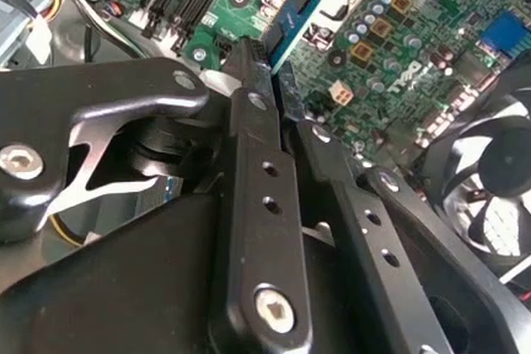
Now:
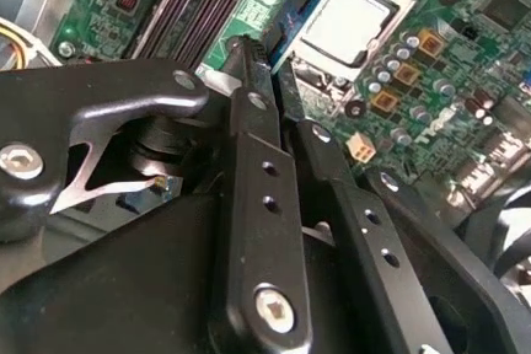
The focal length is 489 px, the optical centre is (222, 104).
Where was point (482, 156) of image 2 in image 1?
[445, 106]
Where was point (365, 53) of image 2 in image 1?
[346, 8]
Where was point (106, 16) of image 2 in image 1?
out of view
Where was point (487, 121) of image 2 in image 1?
[448, 71]
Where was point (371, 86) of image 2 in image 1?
[351, 37]
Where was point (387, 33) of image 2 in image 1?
out of view
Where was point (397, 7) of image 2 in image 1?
out of view
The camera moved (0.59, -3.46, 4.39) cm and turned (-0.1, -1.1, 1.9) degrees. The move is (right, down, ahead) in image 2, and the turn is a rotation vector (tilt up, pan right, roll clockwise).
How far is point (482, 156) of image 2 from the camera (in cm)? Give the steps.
In image 1: (445, 106)
Lens distortion: small
Corrected for the turn = (445, 106) rotated by (0.1, 1.1, -1.9) degrees = (456, 98)
Parallax in y = 98 − 156 = -58 px
Pixels from centre = 98 − 104 = -6 px
Depth = (focal length × move down − pixels from centre × move ahead) / parallax = (489 × (-3.46) − (-6) × 4.39) / (-58) = (-1691.94 − (-26.34)) / (-58) = -1665.6 / (-58) = 28.7 cm
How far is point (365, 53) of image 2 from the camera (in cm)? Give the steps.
In image 1: (346, 8)
Lens distortion: small
Corrected for the turn = (346, 8) rotated by (0.1, 1.1, -1.9) degrees = (353, 2)
Parallax in y = 2 − 53 = -51 px
Pixels from centre = 2 − 104 = -102 px
Depth = (focal length × move down − pixels from centre × move ahead) / parallax = (489 × (-3.46) − (-102) × 4.39) / (-51) = (-1691.94 − (-447.78)) / (-51) = -1244.16 / (-51) = 24.4 cm
